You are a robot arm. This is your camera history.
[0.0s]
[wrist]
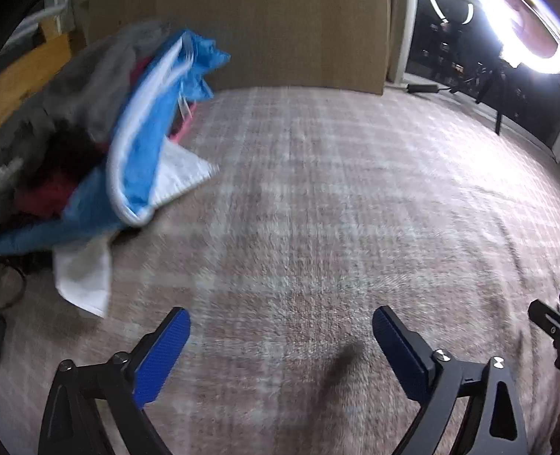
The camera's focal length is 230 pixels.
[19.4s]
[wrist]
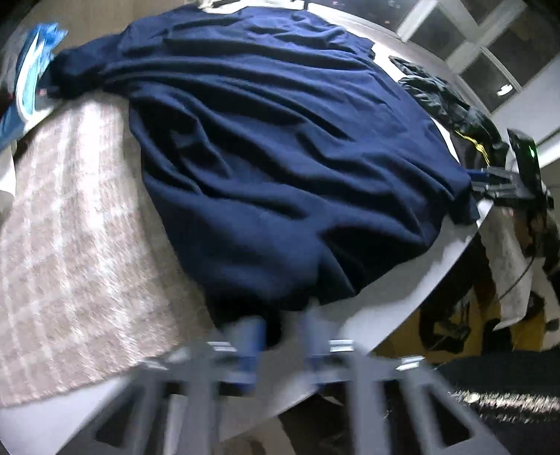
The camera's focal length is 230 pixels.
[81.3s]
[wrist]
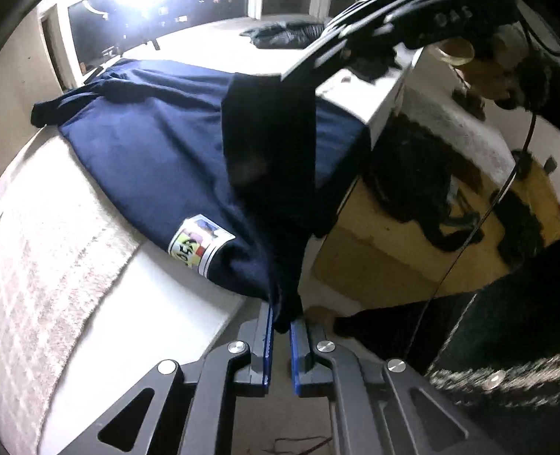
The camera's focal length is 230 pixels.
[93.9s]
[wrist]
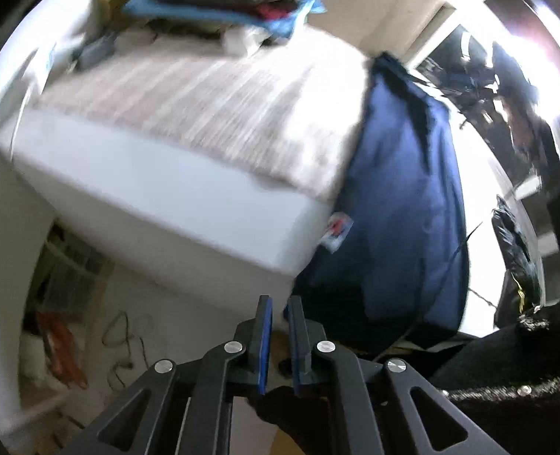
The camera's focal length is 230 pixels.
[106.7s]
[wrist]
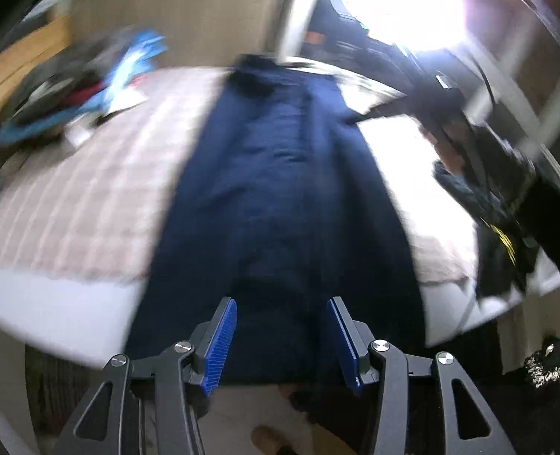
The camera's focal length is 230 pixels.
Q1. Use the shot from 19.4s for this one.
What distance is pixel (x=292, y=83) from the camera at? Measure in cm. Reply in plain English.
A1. Approximately 20.7 cm.

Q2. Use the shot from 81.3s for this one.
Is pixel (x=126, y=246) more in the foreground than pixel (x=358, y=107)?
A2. yes

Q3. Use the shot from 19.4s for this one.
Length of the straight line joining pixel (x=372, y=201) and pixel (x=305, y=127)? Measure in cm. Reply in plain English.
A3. Estimated: 8.6 cm.

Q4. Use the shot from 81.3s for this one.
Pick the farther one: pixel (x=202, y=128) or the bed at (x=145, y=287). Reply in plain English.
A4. Pixel (x=202, y=128) is farther.

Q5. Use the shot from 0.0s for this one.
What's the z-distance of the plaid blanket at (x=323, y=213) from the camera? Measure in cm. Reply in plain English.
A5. 15.9 cm, roughly.

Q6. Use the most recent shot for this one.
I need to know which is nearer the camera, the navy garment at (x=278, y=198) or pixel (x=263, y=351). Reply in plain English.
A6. Pixel (x=263, y=351) is closest.

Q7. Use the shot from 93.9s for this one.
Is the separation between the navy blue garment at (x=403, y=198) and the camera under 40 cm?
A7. yes

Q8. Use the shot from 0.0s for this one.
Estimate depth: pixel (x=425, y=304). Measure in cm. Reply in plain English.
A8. Around 11.6 cm.

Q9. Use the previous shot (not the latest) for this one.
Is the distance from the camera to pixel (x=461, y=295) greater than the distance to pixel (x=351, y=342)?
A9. yes

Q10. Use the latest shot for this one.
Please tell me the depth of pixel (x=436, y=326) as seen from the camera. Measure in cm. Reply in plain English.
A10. 19.9 cm.

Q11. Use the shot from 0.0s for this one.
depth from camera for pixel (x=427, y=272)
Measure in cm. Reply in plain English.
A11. Estimated at 12.8 cm.

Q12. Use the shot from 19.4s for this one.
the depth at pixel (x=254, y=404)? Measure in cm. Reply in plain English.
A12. I'd say 15.1 cm.

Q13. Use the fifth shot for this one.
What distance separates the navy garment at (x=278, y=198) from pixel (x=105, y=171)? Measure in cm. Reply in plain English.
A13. Best guess: 22.3 cm.

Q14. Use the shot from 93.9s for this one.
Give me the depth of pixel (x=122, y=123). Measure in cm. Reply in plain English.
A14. I'd say 16.7 cm.

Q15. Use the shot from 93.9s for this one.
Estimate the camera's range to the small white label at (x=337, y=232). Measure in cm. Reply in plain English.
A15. That's 19.5 cm.

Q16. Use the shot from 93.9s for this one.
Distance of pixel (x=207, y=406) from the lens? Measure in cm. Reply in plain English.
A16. Pixel (x=207, y=406) sits about 4.4 cm away.

